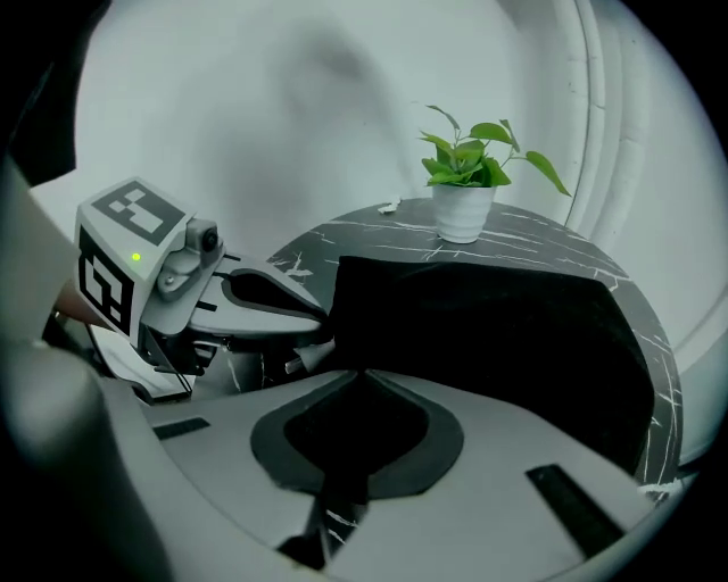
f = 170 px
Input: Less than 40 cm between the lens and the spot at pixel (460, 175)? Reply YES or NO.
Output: YES
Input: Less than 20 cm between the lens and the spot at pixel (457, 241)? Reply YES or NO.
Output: NO
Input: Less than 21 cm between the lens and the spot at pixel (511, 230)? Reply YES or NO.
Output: NO
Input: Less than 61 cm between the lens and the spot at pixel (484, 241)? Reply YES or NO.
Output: YES
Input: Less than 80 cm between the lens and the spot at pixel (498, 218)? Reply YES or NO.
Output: YES
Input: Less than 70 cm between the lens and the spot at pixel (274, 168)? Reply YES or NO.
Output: YES
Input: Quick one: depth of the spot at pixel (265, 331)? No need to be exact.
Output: 11 cm
